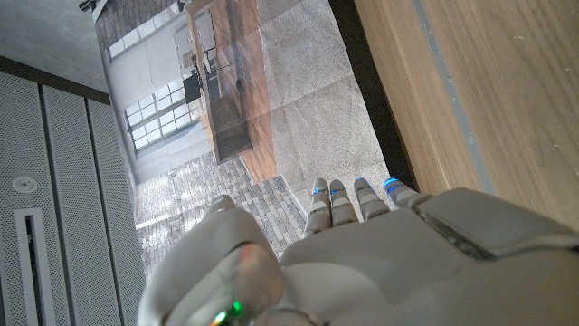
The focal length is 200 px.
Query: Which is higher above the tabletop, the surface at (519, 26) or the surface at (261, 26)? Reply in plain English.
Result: Of the surface at (519, 26) and the surface at (261, 26), the surface at (261, 26) is higher.
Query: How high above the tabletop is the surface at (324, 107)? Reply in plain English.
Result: The surface at (324, 107) is 15.1 cm above the tabletop.
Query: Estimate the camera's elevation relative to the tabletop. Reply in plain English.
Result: The lens's height over the tabletop is 15.7 cm.
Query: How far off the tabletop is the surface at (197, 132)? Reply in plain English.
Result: Relative to the tabletop, the height of the surface at (197, 132) is 52.9 cm.
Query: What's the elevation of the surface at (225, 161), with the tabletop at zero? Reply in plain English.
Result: Measured up from the tabletop, the surface at (225, 161) is at 46.1 cm.
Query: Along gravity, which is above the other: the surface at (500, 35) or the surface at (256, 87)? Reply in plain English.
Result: The one that's higher is the surface at (256, 87).
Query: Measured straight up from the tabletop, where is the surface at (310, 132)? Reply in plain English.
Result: Relative to the tabletop, the height of the surface at (310, 132) is 20.1 cm.
